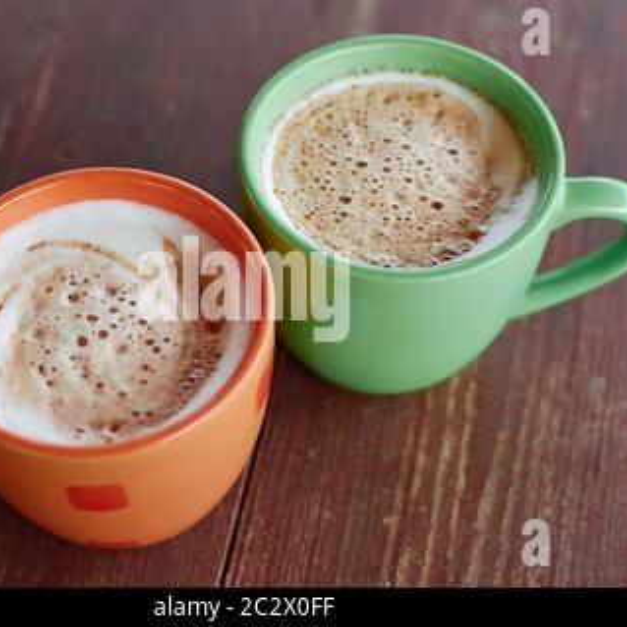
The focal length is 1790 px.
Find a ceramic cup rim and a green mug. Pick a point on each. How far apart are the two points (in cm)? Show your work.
Ceramic cup rim: at (54, 447), depth ~ 44.5 cm
Green mug: at (466, 287), depth ~ 48.4 cm
Difference across the image ~ 11.4 cm
Depth difference = 48.4 - 44.5 = 3.9 cm
Straight-line distance = sqrt(difference across the image**2 + depth difference**2) = sqrt(11.4**2 + 3.9**2) = 12.0 cm
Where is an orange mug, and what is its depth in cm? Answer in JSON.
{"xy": [77, 472], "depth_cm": 44.8}
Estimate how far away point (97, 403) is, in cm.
47.1
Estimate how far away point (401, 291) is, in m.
0.48
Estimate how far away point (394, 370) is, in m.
0.52
